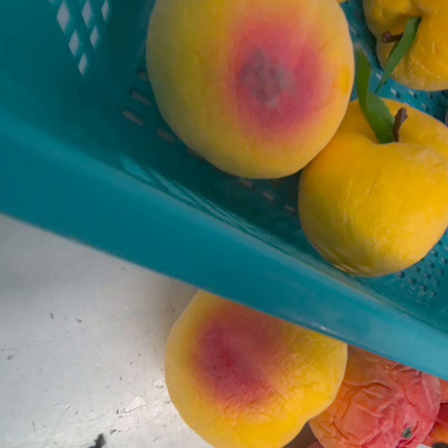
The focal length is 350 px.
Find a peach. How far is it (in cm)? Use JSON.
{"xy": [249, 50], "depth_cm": 10.1}
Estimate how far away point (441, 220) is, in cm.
14.7
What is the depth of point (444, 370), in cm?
11.6
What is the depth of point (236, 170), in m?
0.126
